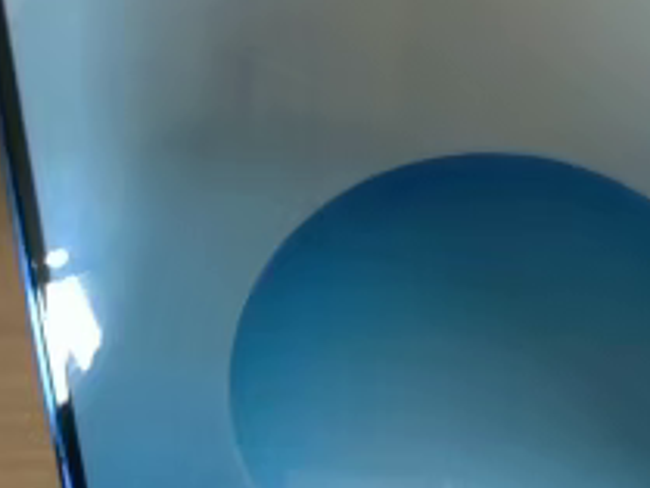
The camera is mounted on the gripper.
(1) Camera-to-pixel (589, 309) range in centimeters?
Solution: 7.4cm.
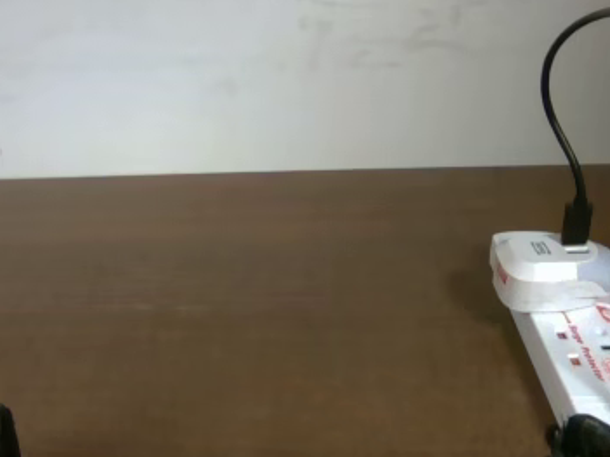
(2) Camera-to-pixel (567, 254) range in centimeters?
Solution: 35.1cm.
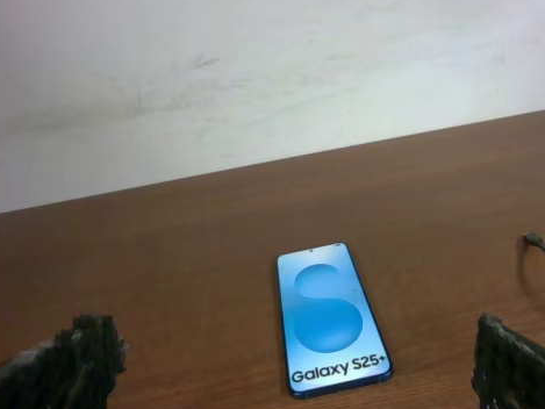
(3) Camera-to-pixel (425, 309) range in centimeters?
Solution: 30.1cm.
